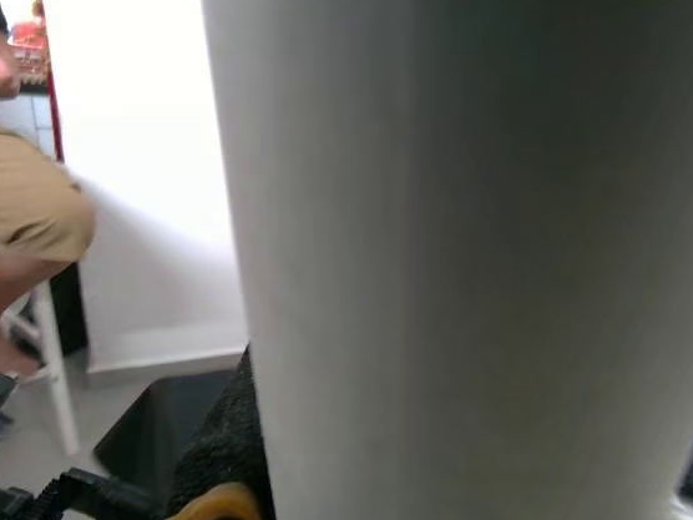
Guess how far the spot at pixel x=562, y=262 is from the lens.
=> 4.8 centimeters
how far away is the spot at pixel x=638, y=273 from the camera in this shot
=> 4.9 centimeters
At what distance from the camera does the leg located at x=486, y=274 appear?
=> 5.0 centimeters
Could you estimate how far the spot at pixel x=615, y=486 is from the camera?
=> 6.1 centimeters
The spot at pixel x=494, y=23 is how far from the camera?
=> 4.4 centimeters
